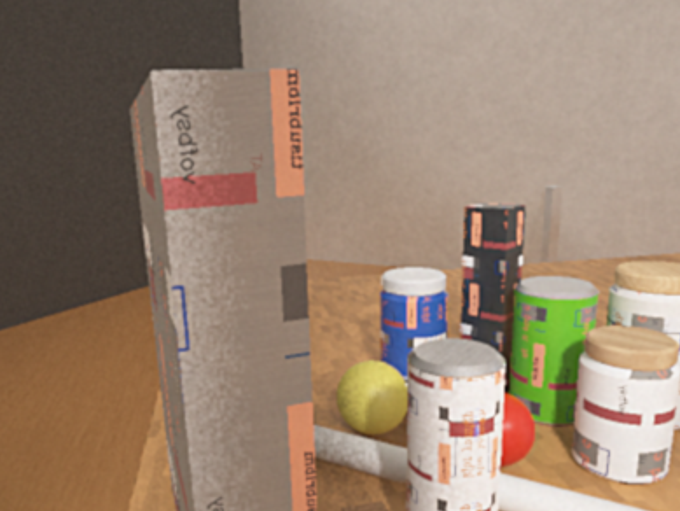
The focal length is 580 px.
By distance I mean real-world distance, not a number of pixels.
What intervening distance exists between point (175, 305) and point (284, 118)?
81mm

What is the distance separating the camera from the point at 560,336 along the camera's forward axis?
0.499 meters

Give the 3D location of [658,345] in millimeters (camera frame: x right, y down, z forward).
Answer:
(220, 63, 420)

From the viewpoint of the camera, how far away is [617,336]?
439 mm

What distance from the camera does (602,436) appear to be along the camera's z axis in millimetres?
429

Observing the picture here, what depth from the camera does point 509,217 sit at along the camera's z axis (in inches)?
21.43

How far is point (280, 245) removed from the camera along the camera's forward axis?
22.6 centimetres

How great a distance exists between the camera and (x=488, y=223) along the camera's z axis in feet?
1.819

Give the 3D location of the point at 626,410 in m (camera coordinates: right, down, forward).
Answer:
(0.199, 0.108, 0.416)

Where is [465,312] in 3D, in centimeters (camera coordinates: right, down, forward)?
(12.4, 5.7, 58.5)

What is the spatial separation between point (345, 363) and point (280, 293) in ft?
1.499

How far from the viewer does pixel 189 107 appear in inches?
8.06

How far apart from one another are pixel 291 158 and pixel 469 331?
409 millimetres

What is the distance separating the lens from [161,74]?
0.199 metres

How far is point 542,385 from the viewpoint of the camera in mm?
511
